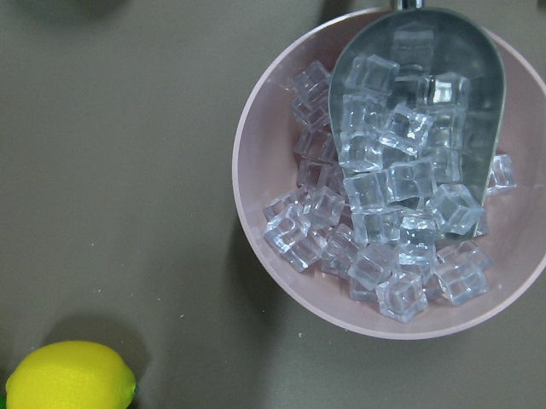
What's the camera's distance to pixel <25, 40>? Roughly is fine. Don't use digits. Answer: Thirty-six centimetres.
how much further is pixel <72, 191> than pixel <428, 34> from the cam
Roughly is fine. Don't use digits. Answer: Eleven centimetres.
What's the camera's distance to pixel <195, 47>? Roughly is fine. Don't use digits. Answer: Thirty-five centimetres.
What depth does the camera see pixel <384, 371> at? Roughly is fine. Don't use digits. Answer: Thirty-two centimetres.
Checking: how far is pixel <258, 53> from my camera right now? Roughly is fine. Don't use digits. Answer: Thirty-five centimetres.
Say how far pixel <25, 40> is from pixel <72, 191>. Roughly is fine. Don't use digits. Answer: Fifteen centimetres.
